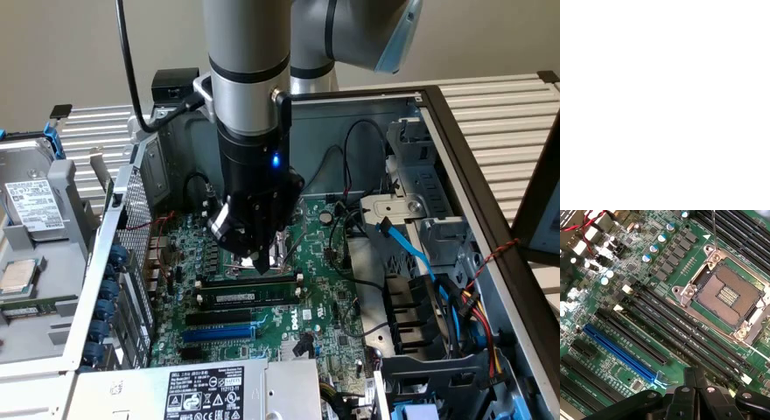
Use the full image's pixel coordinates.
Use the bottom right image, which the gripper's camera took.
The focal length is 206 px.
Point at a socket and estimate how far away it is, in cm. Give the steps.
Pixel: (730, 295)
Endpoints: (707, 281), (750, 312)
Apparent size = sqrt((750 - 707)^2 + (312 - 281)^2) = 53 px
Physical size ≈ 5.6 cm
Depth = focal length * physical size / apparent size = 206 * 5.6 / 53 = 21.8 cm
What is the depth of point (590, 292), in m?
0.223
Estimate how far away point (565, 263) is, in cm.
21.6
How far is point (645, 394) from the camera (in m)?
0.098
